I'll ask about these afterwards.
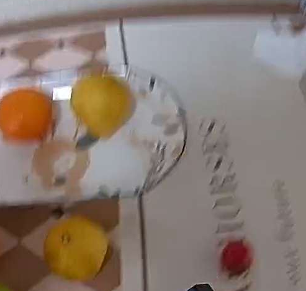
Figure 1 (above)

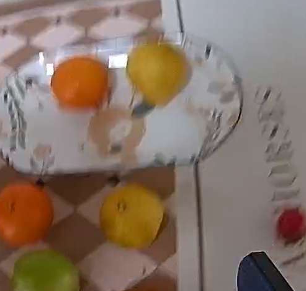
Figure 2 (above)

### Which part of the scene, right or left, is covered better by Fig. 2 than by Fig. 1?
Left

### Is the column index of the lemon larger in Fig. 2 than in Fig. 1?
Yes

